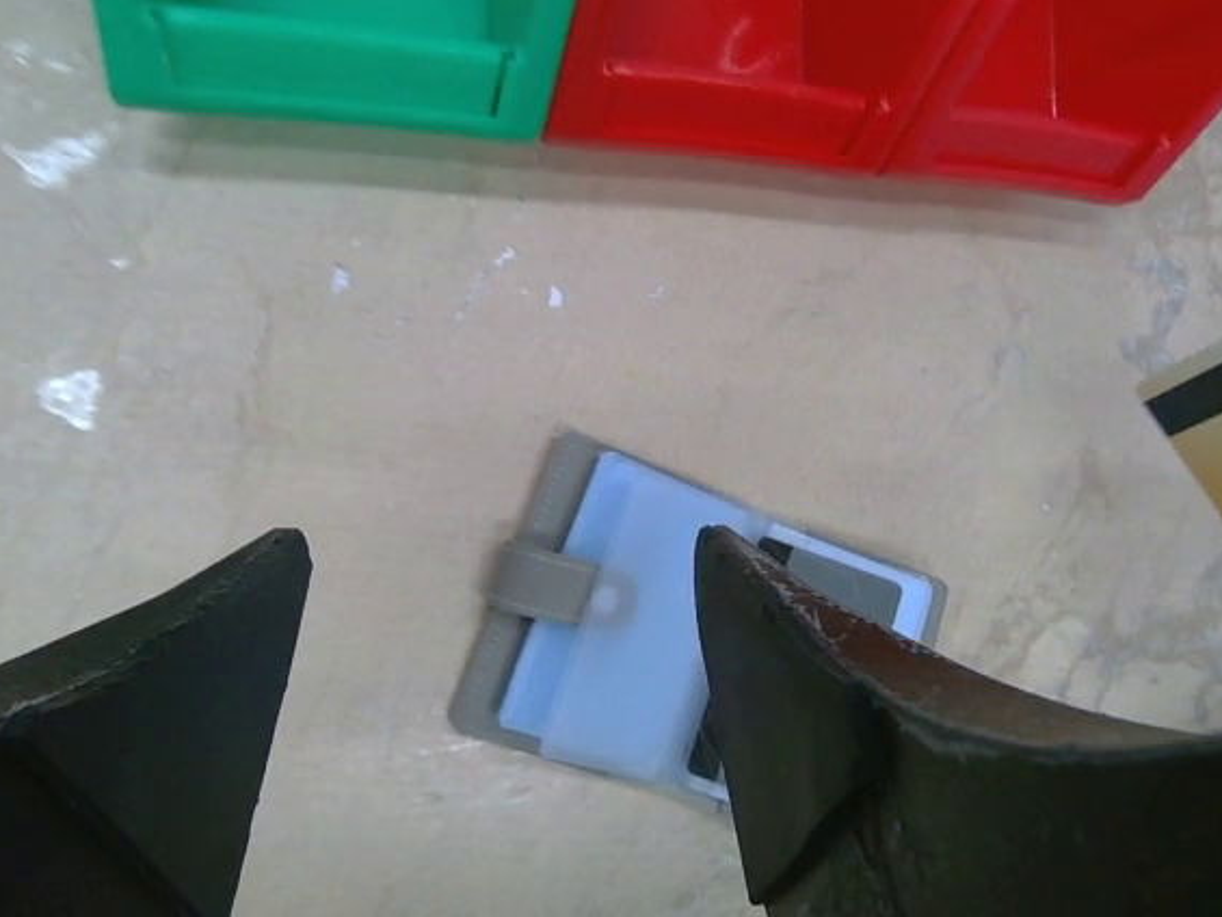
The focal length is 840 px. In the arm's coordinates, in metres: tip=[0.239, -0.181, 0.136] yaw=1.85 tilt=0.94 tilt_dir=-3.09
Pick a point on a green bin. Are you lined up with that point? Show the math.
Green bin: pixel (401, 3)
Spot straight below the gripper: (400, 510)
Gap right in the picture ≈ -0.003 m
Gap up in the picture ≈ 0.165 m
Picture right, in the arm's axes = (cos(yaw), sin(yaw)) = (cos(1.85), sin(1.85)) = (-0.276, 0.961)
Picture up, in the arm's axes = (-sin(yaw), cos(yaw)) = (-0.961, -0.276)
Move = gap right * picture right + gap up * picture up = -0.003 * (-0.276, 0.961) + 0.165 * (-0.961, -0.276) = (-0.158, -0.048) m
New position = tip + move = (0.239, -0.181) + (-0.158, -0.048) = (0.081, -0.229) m
Length of the move = sqrt((-0.158)^2 + (-0.048)^2) = 0.165 m
Lined up (within 0.02 m)? 0.165 >= 0.02, so no
